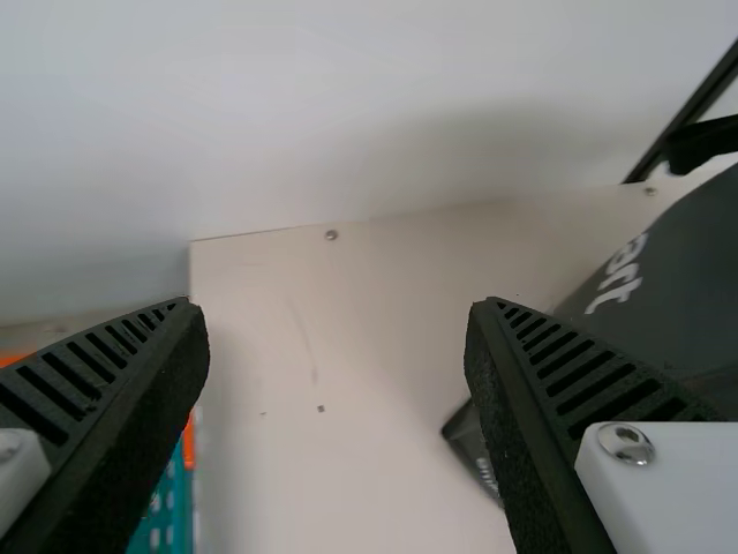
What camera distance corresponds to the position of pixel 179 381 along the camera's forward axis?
10.2 cm

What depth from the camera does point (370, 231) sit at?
56.6 centimetres

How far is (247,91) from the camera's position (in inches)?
15.03

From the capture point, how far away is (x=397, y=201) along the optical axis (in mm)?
559

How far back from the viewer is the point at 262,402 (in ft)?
1.516

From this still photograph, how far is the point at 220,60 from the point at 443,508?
0.438 meters

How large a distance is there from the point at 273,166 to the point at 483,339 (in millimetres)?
403

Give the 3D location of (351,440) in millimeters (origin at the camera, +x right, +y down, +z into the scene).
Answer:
(-18, 170, 448)

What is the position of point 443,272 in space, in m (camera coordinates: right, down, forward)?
(0.089, 0.004, 0.542)

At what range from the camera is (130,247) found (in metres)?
0.537

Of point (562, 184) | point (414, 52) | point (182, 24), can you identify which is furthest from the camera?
point (562, 184)

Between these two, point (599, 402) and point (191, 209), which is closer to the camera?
point (599, 402)

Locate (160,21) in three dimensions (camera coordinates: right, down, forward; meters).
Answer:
(-0.148, -0.177, 0.317)

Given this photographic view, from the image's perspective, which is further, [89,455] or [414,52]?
[414,52]

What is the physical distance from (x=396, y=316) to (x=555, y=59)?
30.2 centimetres

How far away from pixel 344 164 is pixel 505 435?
1.394 ft

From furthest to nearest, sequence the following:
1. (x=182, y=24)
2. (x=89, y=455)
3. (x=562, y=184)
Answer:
1. (x=562, y=184)
2. (x=182, y=24)
3. (x=89, y=455)

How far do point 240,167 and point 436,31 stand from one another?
228 mm

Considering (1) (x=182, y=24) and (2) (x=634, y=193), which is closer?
(1) (x=182, y=24)

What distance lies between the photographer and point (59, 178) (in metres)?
0.424

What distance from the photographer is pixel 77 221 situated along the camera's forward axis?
478 millimetres

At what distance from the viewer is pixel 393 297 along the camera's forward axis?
1.721 ft

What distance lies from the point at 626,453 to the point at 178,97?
0.404 meters
